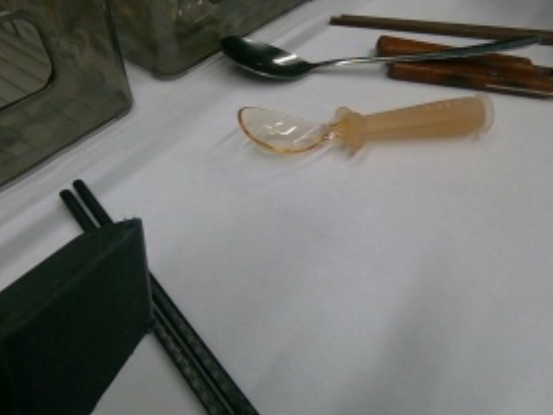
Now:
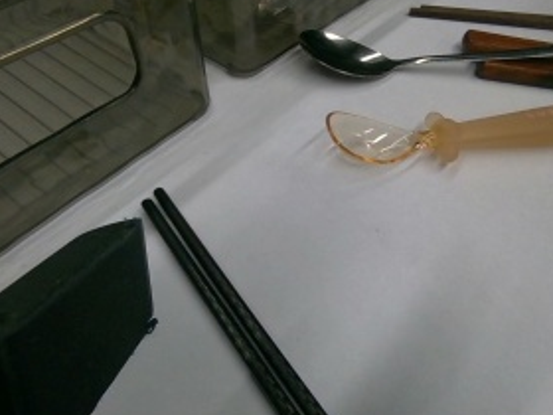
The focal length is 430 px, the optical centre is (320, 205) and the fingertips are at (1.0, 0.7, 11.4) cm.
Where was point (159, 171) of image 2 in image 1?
[81, 166]
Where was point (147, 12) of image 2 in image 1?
[60, 13]
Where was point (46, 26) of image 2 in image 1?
out of view
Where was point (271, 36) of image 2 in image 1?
[195, 42]
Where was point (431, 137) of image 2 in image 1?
[339, 129]
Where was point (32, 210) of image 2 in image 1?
out of view
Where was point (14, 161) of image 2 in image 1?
out of view
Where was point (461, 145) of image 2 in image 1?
[366, 135]
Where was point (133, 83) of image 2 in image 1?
[48, 81]
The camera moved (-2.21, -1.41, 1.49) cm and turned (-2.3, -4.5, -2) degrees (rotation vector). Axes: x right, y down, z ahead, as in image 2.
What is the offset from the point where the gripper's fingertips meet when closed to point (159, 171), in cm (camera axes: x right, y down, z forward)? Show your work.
Same point in image 1: (81, 166)
Lens distortion: small
With the camera's turn undone = (81, 166) rotated by (2.3, 4.5, 2) degrees = (124, 143)
Disparity in x = 124 - 159 = -35 px
Pixels from centre = 124 - 320 = -196 px
Depth = (focal length × move right - pixels from centre × move ahead) / disparity = (430 × (-2.21) - (-196) × 1.49) / (-35) = (-950.3 - (-292.04)) / (-35) = -658.26 / (-35) = 18.8 cm
Right of the camera = (x - centre x) × depth / focal length = (159 - 320) × 18.8 / 430 = -7.0 cm
Down from the camera = (y - centre y) × depth / focal length = (171 - 205) × 18.8 / 430 = -1.5 cm
Offset = (right, down, depth) - fingertips = (-7.0, -1.5, 18.8) - (1.0, 0.7, 11.4) = (-8.0, -2.2, 7.4) cm
Is that point where the fingertips would close? no
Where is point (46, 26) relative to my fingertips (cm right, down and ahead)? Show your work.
Same point in image 1: out of view, so can't triangulate
Estimated depth ≈ 12.2 cm
Right of the camera = (x - centre x) × depth / focal length = (46 - 320) × 12.2 / 430 = -7.8 cm
Down from the camera = (y - centre y) × depth / focal length = (26 - 205) × 12.2 / 430 = -5.1 cm
Offset = (right, down, depth) - fingertips = (-7.8, -5.1, 12.2) - (1.0, 0.7, 11.4) = (-8.8, -5.8, 0.8) cm
Is that point where the fingertips would close? no
